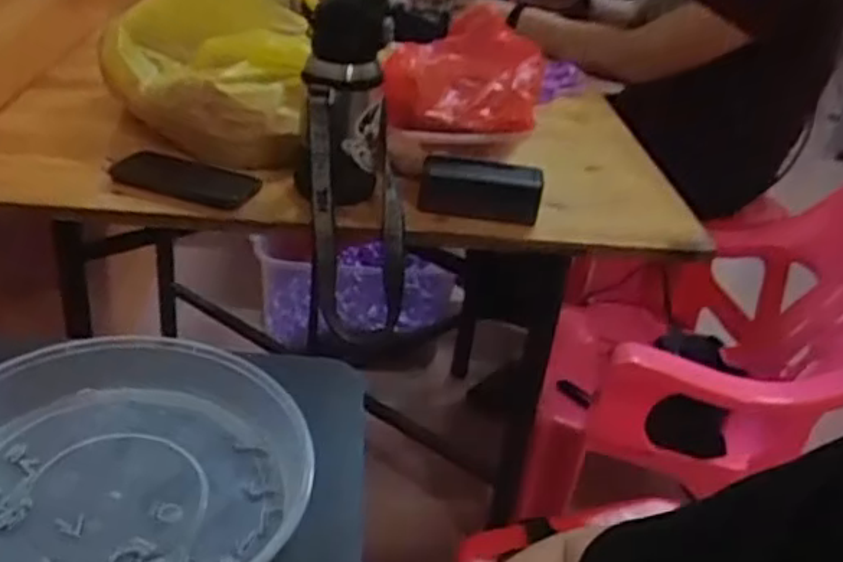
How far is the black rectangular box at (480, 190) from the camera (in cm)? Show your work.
Edge pixels: (419, 181), (541, 197)
Real span ≈ 13.5 cm
Span in the image = √((541 − 419)² + (197 − 181)²) = 123 px
Focal length ≈ 810 px
Distance = focal length × real span / span in the image = 810 × 13.5 / 123 = 88.9 cm
